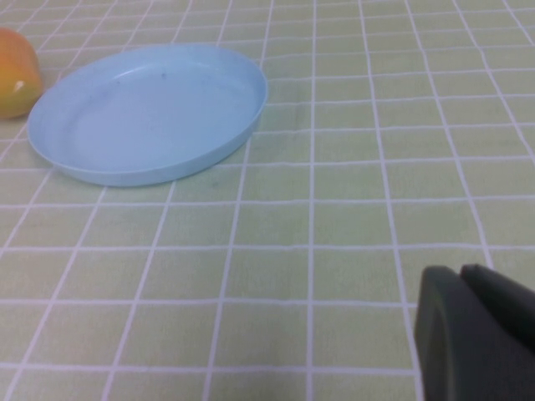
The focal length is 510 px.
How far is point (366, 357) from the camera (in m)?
0.25
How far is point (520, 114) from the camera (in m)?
0.40
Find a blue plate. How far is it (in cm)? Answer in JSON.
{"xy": [150, 113], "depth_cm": 44.0}
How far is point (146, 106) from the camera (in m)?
0.45
